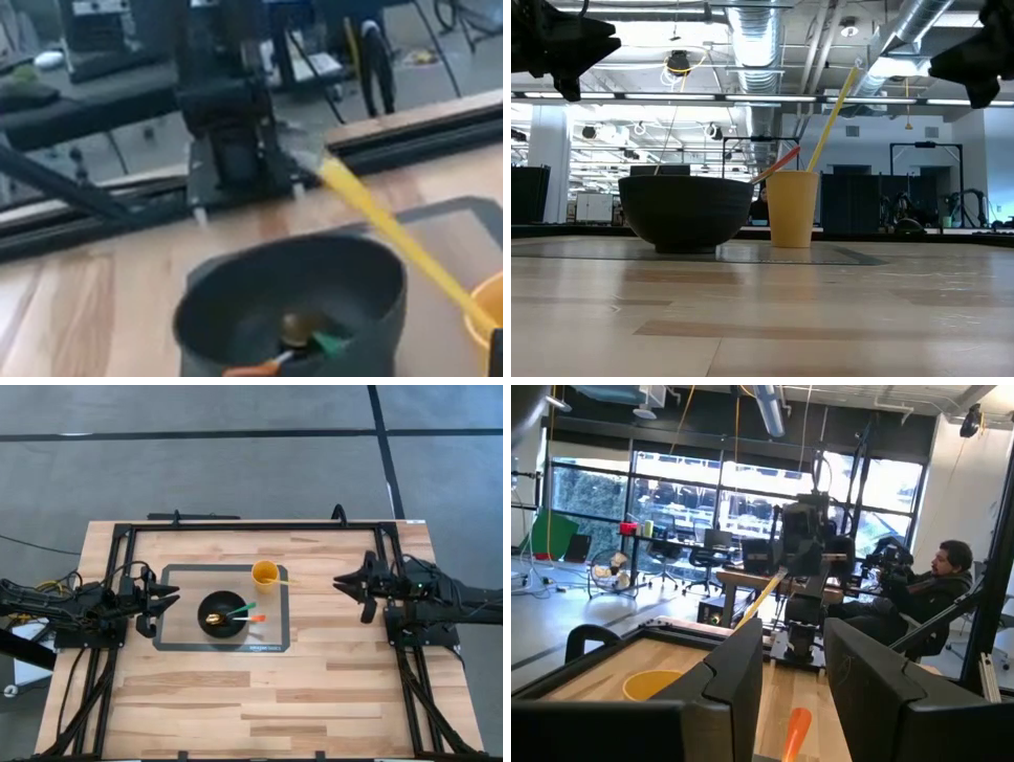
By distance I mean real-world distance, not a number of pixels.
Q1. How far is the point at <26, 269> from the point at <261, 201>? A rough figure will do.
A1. 24 cm

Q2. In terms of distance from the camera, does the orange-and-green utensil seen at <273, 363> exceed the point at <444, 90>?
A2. no

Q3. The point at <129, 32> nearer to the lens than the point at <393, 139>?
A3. yes

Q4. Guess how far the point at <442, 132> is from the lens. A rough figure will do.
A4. 79 cm

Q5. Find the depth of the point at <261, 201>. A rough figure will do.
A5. 75 cm

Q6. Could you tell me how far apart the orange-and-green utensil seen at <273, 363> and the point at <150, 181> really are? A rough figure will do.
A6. 50 cm

